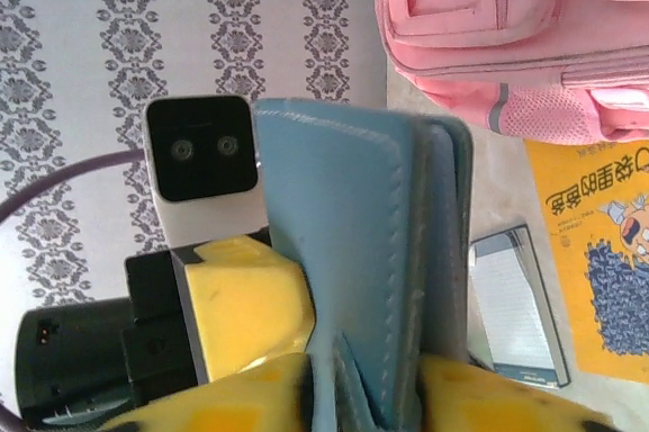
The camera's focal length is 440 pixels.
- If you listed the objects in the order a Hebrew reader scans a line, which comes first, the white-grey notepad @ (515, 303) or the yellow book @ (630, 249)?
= the yellow book
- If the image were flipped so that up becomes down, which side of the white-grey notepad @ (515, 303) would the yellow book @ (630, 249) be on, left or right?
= right
